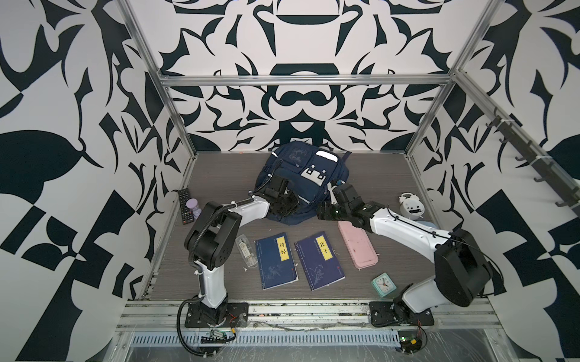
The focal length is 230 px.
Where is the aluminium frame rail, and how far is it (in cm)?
(141, 315), 76.8 cm
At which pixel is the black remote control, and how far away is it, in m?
(184, 194), 1.040 m
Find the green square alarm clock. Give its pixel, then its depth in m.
(383, 283), 0.804 m
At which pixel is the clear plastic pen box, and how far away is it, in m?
(249, 257), 0.866 m
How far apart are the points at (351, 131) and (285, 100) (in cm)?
38.5
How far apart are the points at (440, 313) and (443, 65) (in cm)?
93.4
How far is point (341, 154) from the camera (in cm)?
124.1
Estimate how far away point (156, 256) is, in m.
0.933
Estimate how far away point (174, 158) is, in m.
1.098
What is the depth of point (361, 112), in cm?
111.4
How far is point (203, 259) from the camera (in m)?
0.511
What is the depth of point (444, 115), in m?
1.020
